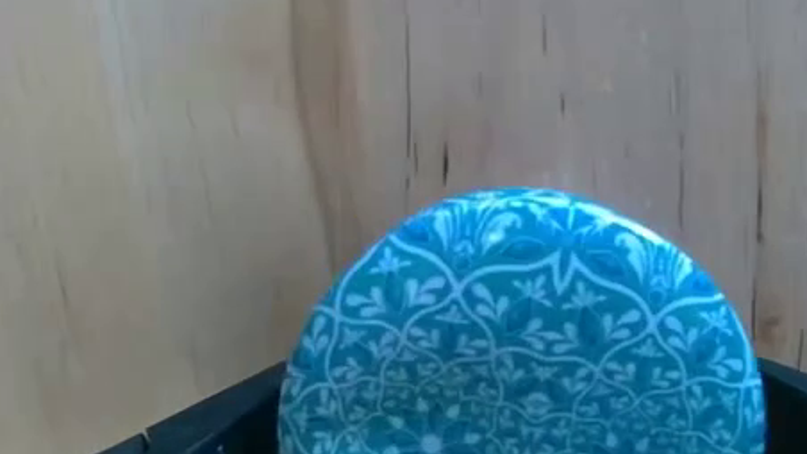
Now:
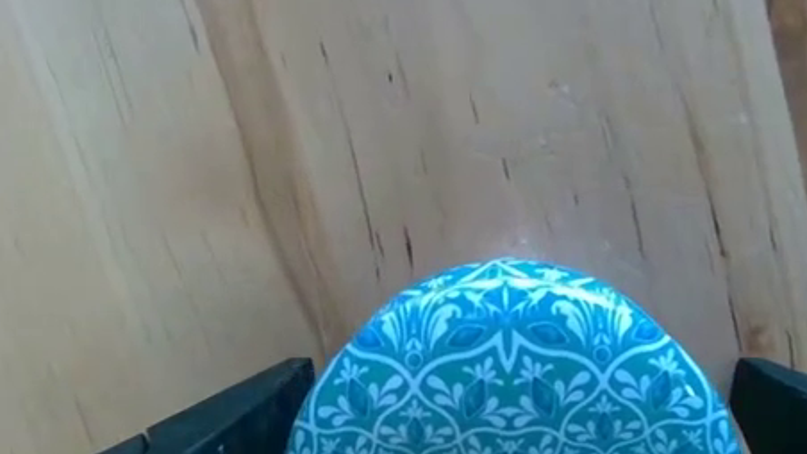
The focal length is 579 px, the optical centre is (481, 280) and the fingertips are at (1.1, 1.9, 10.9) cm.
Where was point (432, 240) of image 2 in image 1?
[471, 161]
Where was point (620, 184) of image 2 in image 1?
[674, 146]
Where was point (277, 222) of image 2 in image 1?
[312, 107]
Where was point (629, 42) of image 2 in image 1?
[718, 2]
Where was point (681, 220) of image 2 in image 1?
[726, 195]
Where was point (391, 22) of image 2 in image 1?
out of view
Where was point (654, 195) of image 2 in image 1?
[705, 164]
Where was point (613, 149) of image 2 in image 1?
[676, 108]
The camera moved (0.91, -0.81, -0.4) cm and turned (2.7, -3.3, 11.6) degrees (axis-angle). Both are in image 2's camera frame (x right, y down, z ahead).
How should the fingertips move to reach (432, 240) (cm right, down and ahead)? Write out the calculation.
Same point in image 1: (471, 161)
Lens distortion: small
Without the rotation = (471, 161) rotated by (-2.7, 3.3, -11.6) degrees = (483, 190)
Disparity in x = 483 - 432 = 51 px
Pixels from centre = 483 - 481 = 2 px
Depth = (focal length × move right - pixels from centre × move ahead) / disparity = (579 × 0.91 - 2 × (-0.4)) / 51 = (526.89 - (-0.8)) / 51 = 527.69 / 51 = 10.3 cm
Right of the camera = (x - centre x) × depth / focal length = (432 - 481) × 10.3 / 579 = -0.9 cm
Down from the camera = (y - centre y) × depth / focal length = (240 - 280) × 10.3 / 579 = -0.7 cm
From the fingertips = (right, down, depth) - fingertips = (-0.9, -0.7, 10.3) - (1.1, 1.9, 10.9) = (-2.0, -2.6, -0.6) cm
Between the fingers? no
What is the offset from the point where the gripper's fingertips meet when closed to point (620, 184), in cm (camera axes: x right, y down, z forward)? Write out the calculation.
Same point in image 1: (674, 146)
Lens distortion: small
Without the rotation = (674, 146) rotated by (-2.7, 3.3, -11.6) degrees = (680, 132)
Disparity in x = 680 - 620 = 60 px
Pixels from centre = 680 - 481 = 199 px
Depth = (focal length × move right - pixels from centre × move ahead) / disparity = (579 × 0.91 - 199 × (-0.4)) / 60 = (526.89 - (-79.6)) / 60 = 606.49 / 60 = 10.1 cm
Right of the camera = (x - centre x) × depth / focal length = (620 - 481) × 10.1 / 579 = 2.4 cm
Down from the camera = (y - centre y) × depth / focal length = (184 - 280) × 10.1 / 579 = -1.7 cm
From the fingertips = (right, down, depth) - fingertips = (2.4, -1.7, 10.1) - (1.1, 1.9, 10.9) = (1.3, -3.6, -0.8) cm
Between the fingers? no
